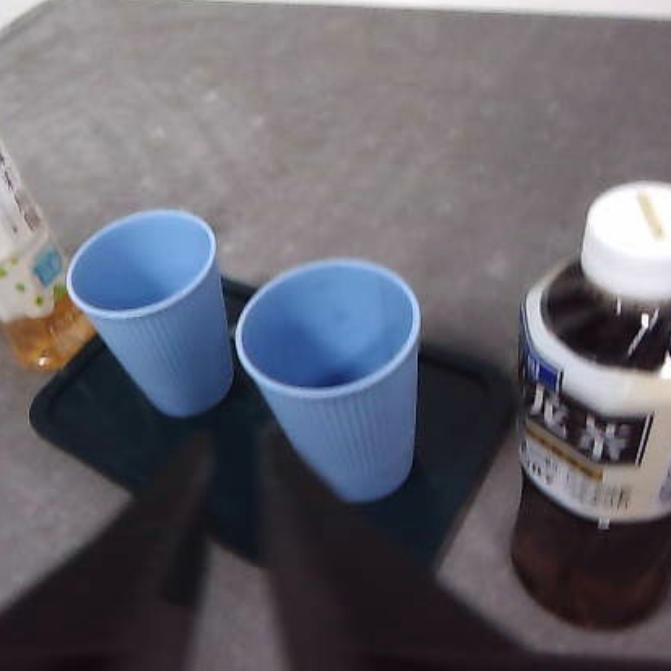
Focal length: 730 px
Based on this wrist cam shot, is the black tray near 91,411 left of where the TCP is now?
Yes
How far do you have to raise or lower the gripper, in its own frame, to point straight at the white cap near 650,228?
12 mm up
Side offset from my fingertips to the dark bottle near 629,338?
112 mm right
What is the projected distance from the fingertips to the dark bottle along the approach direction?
84 mm
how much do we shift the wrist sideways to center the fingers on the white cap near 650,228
114 mm right
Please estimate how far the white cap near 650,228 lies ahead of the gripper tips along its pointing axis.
89 mm
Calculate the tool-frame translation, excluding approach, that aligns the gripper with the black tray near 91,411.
89 mm left, 175 mm down
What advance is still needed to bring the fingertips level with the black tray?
299 mm
